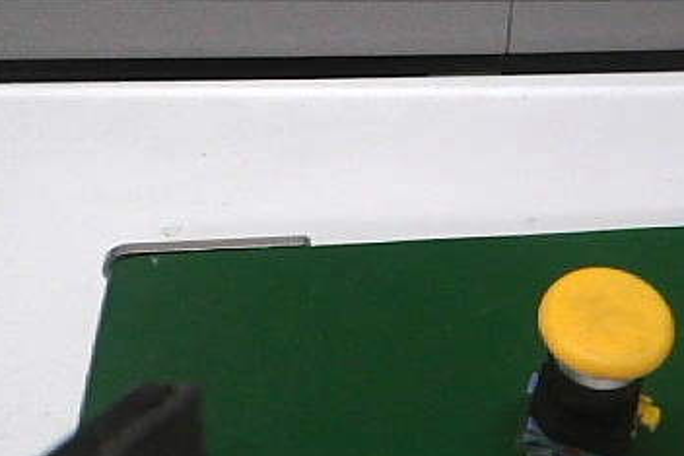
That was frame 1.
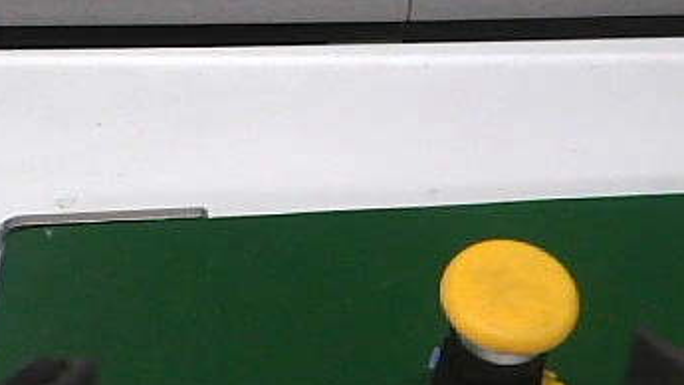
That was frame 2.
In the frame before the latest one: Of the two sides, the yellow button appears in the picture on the right.
